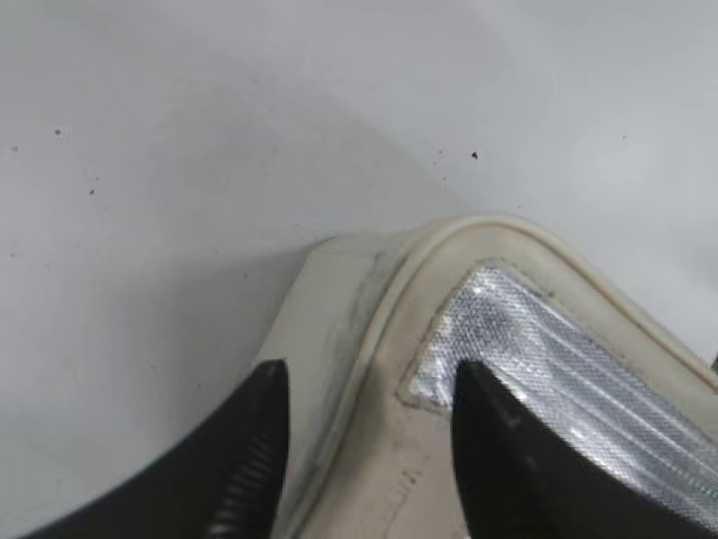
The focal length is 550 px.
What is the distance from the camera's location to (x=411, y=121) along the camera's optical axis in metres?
0.291

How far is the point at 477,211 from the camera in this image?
0.981 feet

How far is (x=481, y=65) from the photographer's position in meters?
0.299

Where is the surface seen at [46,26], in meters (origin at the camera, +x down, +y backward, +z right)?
(-0.103, -0.254, -0.143)

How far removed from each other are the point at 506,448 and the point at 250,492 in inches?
1.57

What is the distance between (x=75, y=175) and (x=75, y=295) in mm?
56

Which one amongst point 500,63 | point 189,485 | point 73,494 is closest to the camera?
point 189,485

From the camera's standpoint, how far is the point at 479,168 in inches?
11.77

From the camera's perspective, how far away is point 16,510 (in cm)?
25.3

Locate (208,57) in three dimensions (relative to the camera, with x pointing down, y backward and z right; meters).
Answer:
(-0.094, -0.269, -0.073)

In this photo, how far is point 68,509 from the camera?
0.258 m

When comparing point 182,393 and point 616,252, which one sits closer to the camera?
point 182,393

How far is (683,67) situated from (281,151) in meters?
0.241

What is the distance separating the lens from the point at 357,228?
28.5 centimetres

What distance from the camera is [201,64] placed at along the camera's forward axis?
269 millimetres

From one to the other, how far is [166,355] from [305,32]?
0.174 metres

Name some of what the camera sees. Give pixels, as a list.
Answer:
- zipper (377,338)
